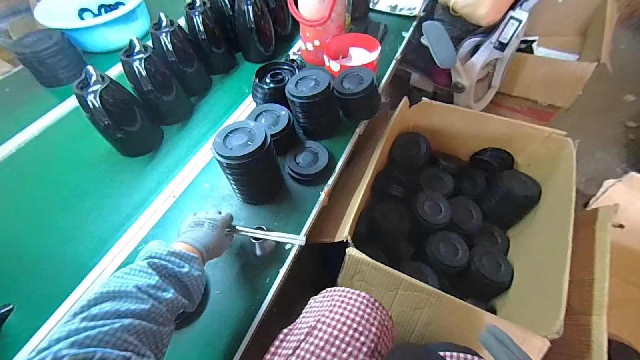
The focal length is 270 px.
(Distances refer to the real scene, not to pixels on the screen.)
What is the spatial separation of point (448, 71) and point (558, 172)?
0.592 m

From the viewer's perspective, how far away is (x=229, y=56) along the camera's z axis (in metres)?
0.915

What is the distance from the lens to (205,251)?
0.451 meters

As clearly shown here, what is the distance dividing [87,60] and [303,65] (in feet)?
2.677

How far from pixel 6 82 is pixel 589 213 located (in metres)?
1.830

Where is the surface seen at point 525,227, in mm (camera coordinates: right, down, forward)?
(635, 146, 838)

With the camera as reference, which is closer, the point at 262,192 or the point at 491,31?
the point at 262,192

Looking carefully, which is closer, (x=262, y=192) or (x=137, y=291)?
(x=137, y=291)

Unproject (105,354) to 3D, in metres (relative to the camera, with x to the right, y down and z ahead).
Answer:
(-0.207, 0.168, 0.260)

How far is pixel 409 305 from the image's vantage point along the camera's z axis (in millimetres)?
587

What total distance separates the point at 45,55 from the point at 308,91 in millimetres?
934

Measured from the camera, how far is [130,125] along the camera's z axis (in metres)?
0.712

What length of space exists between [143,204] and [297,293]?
46.8cm

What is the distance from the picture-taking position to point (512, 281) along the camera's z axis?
761mm

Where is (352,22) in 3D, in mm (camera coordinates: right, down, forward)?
(131, -642, 1103)

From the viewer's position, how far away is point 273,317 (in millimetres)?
746

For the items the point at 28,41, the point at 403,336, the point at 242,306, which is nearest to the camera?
the point at 242,306

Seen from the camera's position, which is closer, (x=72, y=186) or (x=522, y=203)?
(x=72, y=186)

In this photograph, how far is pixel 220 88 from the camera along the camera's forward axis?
0.924 metres

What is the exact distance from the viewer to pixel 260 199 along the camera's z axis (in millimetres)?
660

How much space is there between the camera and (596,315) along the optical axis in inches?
22.23

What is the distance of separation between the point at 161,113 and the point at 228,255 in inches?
18.77

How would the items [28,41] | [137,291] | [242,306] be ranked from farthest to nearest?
[28,41]
[242,306]
[137,291]
